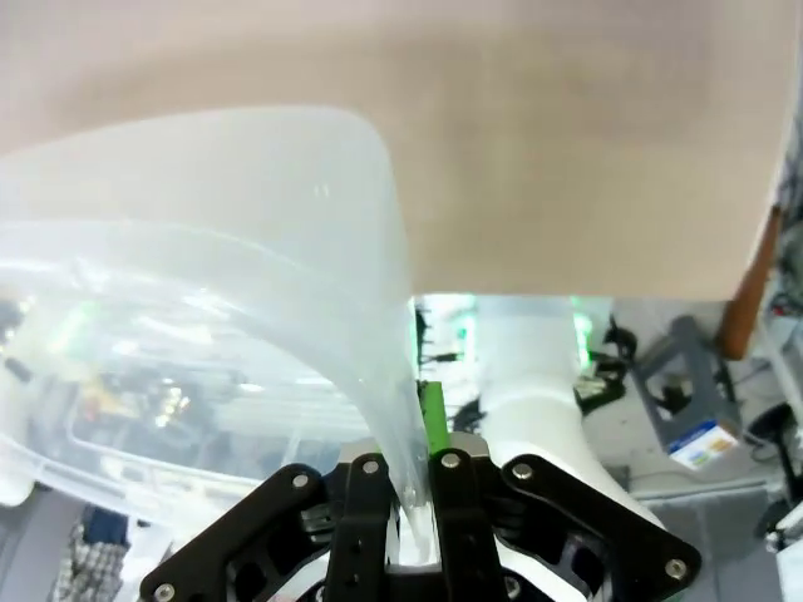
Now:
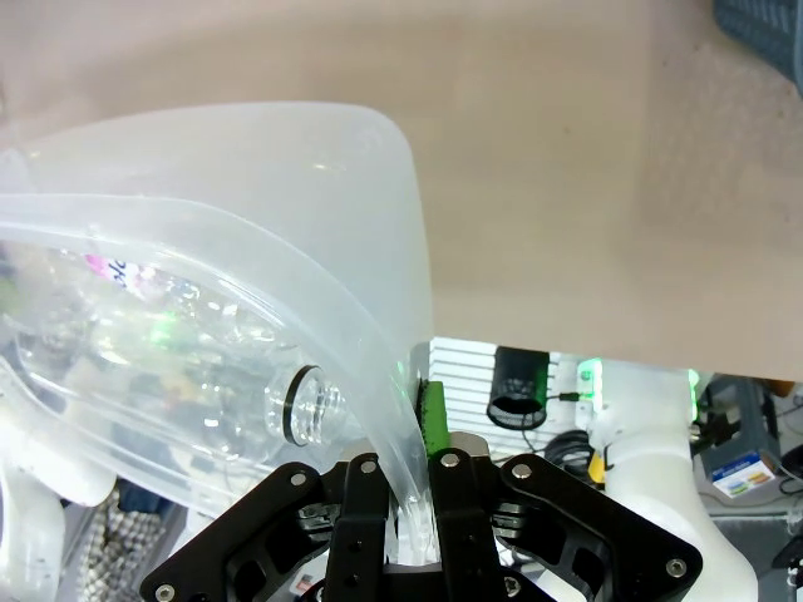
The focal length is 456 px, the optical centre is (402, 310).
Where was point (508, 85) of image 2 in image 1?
[264, 30]
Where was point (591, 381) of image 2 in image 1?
[465, 339]
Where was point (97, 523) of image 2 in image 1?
[65, 558]
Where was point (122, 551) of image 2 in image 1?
[90, 582]
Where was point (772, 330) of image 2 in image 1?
[627, 238]
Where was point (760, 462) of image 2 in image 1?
[717, 427]
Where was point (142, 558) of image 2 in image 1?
[113, 590]
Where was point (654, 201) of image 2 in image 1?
[429, 108]
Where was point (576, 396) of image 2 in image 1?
[453, 356]
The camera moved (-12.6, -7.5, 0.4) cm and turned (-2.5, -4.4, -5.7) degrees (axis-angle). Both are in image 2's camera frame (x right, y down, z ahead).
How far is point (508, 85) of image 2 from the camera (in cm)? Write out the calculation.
In image 1: (264, 30)
Lens distortion: too large to triangulate
Depth ~ 26.7 cm
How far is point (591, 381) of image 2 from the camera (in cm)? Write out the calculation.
In image 1: (465, 339)
Lens distortion: too large to triangulate
Depth ~ 57.2 cm
